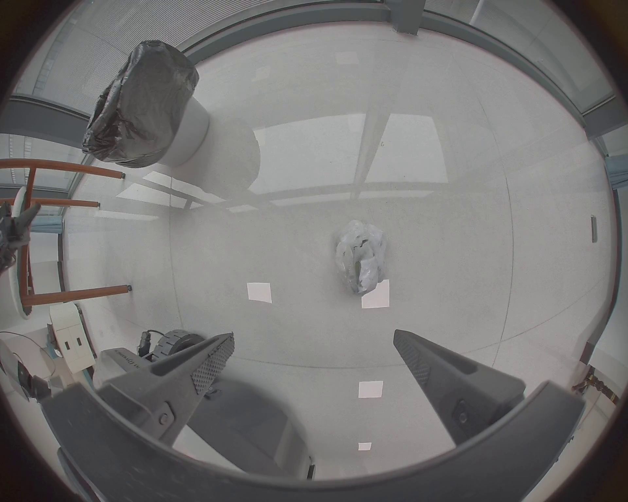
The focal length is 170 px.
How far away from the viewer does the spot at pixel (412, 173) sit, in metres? 0.254 m
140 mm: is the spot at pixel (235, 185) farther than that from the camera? yes
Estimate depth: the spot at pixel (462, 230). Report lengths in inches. 9.5 in
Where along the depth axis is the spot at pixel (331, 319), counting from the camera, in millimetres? 294 mm
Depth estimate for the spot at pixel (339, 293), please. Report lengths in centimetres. 28.9 cm
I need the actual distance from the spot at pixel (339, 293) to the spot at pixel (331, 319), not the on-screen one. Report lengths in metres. 0.051 m
